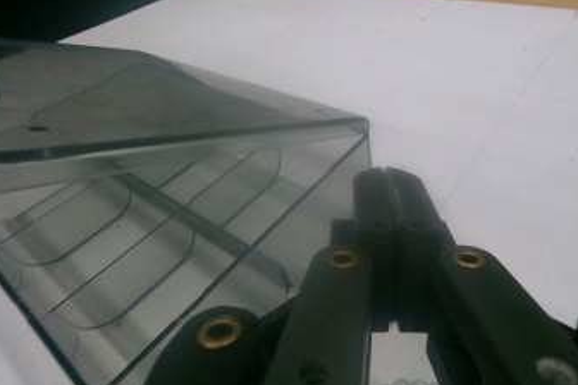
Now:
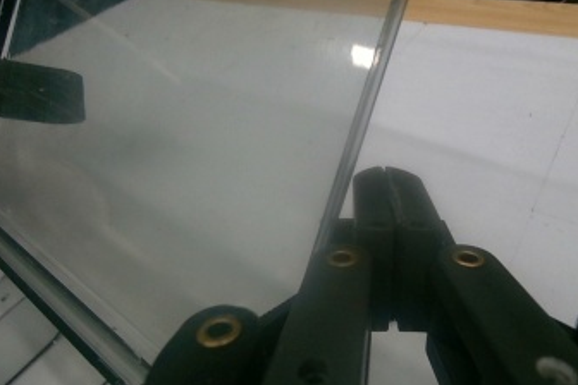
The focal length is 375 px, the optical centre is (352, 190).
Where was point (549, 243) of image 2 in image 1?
[531, 107]
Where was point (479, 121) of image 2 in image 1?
[488, 51]
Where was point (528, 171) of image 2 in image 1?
[521, 75]
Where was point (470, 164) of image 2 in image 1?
[481, 72]
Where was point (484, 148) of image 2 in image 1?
[491, 65]
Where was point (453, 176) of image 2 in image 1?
[469, 78]
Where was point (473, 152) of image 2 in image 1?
[484, 67]
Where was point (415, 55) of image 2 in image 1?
[442, 17]
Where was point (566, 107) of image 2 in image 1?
[550, 44]
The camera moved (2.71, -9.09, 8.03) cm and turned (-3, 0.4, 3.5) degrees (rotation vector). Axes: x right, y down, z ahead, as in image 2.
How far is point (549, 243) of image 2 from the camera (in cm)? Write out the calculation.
In image 1: (531, 107)
Lens distortion: small
Without the rotation = (531, 107) rotated by (3, -0.4, -3.5) degrees = (524, 76)
Shift in y = 76 - 243 = -167 px
Pixels from centre = 76 - 190 = -114 px
Depth = (focal length * move down - pixels from centre * move ahead) / shift = (375 * (-9.09) - (-114) * 8.03) / (-167) = (-3408.75 - (-915.42)) / (-167) = -2493.33 / (-167) = 14.9 cm
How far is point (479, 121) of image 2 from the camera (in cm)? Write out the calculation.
In image 1: (488, 51)
Lens distortion: small
Without the rotation = (488, 51) rotated by (3, -0.4, -3.5) degrees = (478, 20)
Shift in y = 20 - 121 = -101 px
Pixels from centre = 20 - 190 = -170 px
Depth = (focal length * move down - pixels from centre * move ahead) / shift = (375 * (-9.09) - (-170) * 8.03) / (-101) = (-3408.75 - (-1365.1)) / (-101) = -2043.65 / (-101) = 20.2 cm
